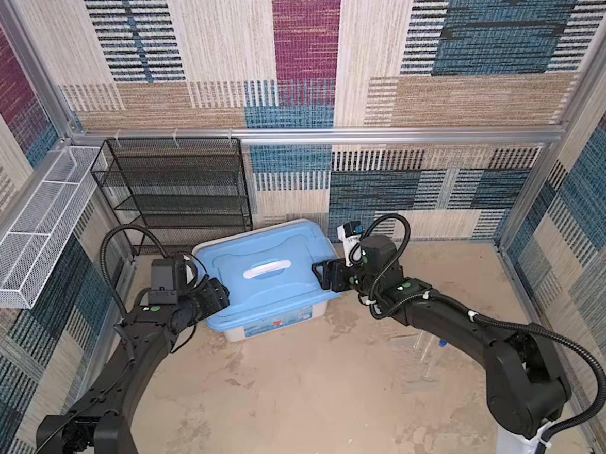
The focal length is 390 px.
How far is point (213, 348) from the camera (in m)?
1.00
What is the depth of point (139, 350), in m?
0.54
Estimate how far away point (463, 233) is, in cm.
127.3
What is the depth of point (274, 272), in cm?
91.6
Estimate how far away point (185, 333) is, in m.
1.03
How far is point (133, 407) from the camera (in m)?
0.50
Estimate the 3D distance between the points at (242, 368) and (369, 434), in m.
0.34
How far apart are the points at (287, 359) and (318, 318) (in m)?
0.14
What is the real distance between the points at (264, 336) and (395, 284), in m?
0.42
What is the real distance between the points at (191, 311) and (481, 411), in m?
0.68
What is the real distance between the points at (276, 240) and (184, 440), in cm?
50.9
